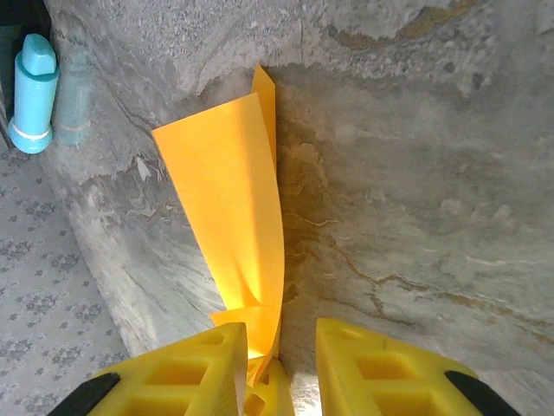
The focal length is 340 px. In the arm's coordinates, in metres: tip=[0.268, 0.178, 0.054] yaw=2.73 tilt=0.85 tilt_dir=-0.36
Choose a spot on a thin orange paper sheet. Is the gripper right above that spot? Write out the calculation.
Thin orange paper sheet: at (218, 151)
Going straight down, the gripper lands at: (369, 273)
Offset right in the image ≈ -0.072 m
Offset up in the image ≈ 0.030 m
Image right, in the arm's axes = (cos(yaw), sin(yaw)) = (cos(2.73), sin(2.73)) = (-0.916, 0.400)
Image up, in the arm's axes = (-sin(yaw), cos(yaw)) = (-0.400, -0.916)
Move = offset right × image right + offset up × image up = -0.072 × (-0.916, 0.400) + 0.030 × (-0.400, -0.916) = (0.054, -0.056) m
New position = tip + move = (0.268, 0.178) + (0.054, -0.056) = (0.322, 0.122) m
Distance to move = √(0.054² + (-0.056)²) = 0.078 m
Lined up (within 0.02 m)? 0.078 ≥ 0.02, so no
